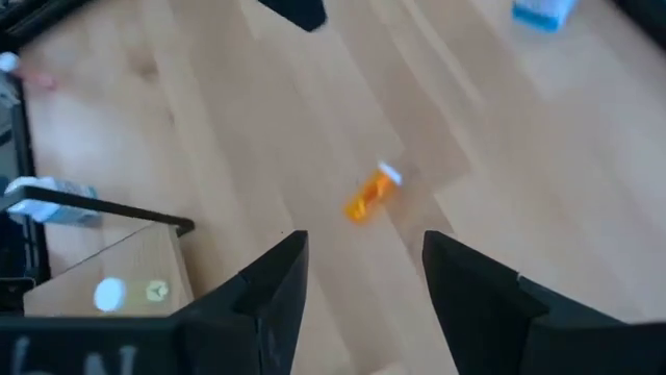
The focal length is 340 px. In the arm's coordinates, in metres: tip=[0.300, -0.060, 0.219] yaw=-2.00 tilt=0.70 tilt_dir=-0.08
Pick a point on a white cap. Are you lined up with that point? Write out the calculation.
White cap: at (111, 288)
Going straight down, the gripper lands at: (409, 270)
Gap right in the image ≈ -0.236 m
Gap up in the image ≈ -0.017 m
Image right, in the arm's axes = (cos(yaw), sin(yaw)) = (cos(-2.00), sin(-2.00)) = (-0.416, -0.909)
Image up, in the arm's axes = (-sin(yaw), cos(yaw)) = (0.909, -0.416)
Move = gap right × image right + gap up × image up = -0.236 × (-0.416, -0.909) + (-0.017) × (0.909, -0.416) = (0.083, 0.222) m
Goal = tip + move = (0.300, -0.060) + (0.083, 0.222) = (0.383, 0.162) m
Length of the move = √(0.083² + 0.222²) = 0.237 m
Lined up (within 0.02 m)? 0.237 ≥ 0.02, so no
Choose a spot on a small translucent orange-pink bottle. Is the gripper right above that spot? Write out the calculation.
Small translucent orange-pink bottle: at (385, 181)
Going straight down, the gripper lands at: (409, 270)
Gap right in the image ≈ -0.018 m
Gap up in the image ≈ 0.088 m
Image right, in the arm's axes = (cos(yaw), sin(yaw)) = (cos(-2.00), sin(-2.00)) = (-0.416, -0.909)
Image up, in the arm's axes = (-sin(yaw), cos(yaw)) = (0.909, -0.416)
Move = gap right × image right + gap up × image up = -0.018 × (-0.416, -0.909) + 0.088 × (0.909, -0.416) = (0.087, -0.020) m
Goal = tip + move = (0.300, -0.060) + (0.087, -0.020) = (0.387, -0.080) m
Length of the move = √(0.087² + (-0.020)²) = 0.089 m
Lined up (within 0.02 m)? 0.089 ≥ 0.02, so no
